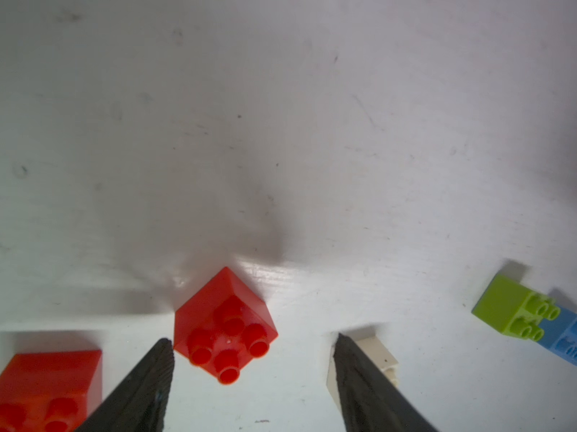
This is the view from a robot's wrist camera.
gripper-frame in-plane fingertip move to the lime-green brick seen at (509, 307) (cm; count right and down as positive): 16.0, 3.1
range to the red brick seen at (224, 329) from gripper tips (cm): 1.4
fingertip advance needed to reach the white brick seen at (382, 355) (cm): 2.8
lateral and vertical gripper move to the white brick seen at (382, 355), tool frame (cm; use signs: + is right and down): 7.4, 4.6
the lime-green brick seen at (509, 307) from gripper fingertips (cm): 17.0
